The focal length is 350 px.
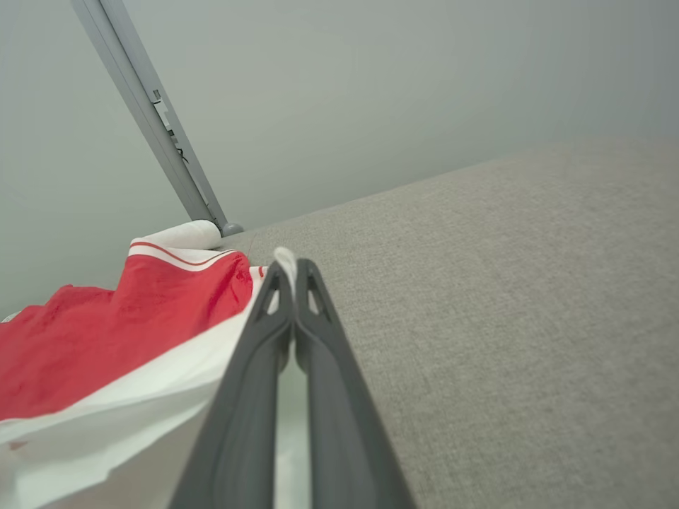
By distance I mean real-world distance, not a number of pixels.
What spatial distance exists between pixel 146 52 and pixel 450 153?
52.0cm

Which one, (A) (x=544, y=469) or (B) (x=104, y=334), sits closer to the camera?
(A) (x=544, y=469)

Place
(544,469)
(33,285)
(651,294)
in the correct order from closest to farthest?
1. (544,469)
2. (651,294)
3. (33,285)

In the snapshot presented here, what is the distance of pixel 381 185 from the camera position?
654mm

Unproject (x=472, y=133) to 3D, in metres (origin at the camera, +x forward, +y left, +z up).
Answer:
(0.617, -0.224, 0.206)

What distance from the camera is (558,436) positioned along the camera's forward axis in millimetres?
148

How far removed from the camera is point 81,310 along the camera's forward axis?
281mm

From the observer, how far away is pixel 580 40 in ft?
1.826

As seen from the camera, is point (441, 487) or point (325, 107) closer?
point (441, 487)

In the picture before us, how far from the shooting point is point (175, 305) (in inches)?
10.28

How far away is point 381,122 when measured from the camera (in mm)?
592

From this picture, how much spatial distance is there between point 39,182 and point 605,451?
78.6cm

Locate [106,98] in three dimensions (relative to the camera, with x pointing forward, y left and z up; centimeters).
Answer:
(50.8, 37.1, 25.0)

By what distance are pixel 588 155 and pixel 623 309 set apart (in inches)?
7.79

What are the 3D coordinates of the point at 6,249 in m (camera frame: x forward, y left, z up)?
(0.607, 0.665, 0.010)

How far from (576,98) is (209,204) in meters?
0.653

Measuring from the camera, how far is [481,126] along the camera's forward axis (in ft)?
2.008

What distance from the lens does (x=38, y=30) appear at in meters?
0.444

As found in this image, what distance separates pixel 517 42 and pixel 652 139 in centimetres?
30.8

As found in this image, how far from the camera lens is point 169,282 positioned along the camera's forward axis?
27.5 cm

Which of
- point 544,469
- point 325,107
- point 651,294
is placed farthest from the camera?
point 325,107

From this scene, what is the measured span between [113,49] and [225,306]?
485 millimetres

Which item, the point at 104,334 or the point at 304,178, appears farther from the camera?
the point at 304,178
